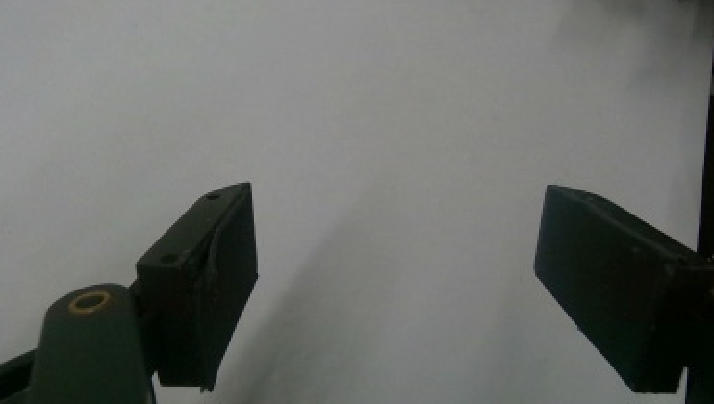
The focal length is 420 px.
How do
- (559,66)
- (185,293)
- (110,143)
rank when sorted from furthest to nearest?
(559,66) → (110,143) → (185,293)

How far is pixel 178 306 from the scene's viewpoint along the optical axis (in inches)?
2.64

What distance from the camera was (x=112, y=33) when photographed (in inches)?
7.19

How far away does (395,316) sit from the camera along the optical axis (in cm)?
14.4

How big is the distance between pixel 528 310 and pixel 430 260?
1.60 inches

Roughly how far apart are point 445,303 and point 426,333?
14 millimetres

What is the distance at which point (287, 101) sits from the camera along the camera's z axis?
0.598 ft

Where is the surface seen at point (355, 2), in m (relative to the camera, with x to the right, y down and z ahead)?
(-0.001, -0.107, 0.225)

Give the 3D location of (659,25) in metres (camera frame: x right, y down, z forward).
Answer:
(0.197, -0.114, 0.272)

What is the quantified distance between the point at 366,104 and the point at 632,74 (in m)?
0.166

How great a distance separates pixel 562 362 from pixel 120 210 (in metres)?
0.165

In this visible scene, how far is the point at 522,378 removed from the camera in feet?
0.466

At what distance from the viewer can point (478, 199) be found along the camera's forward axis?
6.92 inches

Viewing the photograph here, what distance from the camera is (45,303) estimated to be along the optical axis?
0.126m

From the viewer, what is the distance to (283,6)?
0.696ft

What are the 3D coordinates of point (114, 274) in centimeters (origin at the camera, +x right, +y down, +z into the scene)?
(-7.8, 2.3, 13.4)

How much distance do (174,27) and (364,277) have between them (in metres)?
0.144

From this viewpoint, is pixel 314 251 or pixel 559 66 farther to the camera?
pixel 559 66

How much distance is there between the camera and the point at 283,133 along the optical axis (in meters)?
0.173

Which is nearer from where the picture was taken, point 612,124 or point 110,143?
point 110,143

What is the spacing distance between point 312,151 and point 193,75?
0.063 meters

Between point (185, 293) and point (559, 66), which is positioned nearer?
point (185, 293)

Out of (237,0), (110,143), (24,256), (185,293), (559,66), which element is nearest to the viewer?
(185,293)
